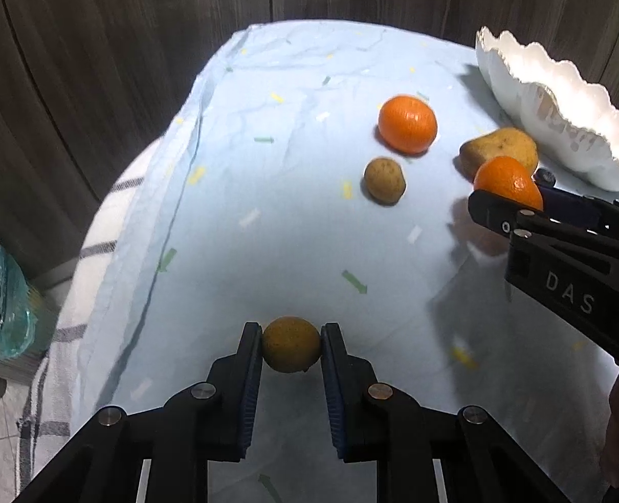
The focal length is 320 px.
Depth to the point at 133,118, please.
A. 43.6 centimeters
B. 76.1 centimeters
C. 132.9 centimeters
A
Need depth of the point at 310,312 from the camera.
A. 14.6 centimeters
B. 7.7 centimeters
A
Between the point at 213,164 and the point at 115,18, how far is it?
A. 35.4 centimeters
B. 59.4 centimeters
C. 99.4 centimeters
A
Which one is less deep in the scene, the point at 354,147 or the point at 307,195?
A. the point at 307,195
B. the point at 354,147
A
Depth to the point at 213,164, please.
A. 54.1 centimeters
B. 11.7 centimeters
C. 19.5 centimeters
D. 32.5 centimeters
C
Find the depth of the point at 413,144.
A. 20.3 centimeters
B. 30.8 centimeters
A
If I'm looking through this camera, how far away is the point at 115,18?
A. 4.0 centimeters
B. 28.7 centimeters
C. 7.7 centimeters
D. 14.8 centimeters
B
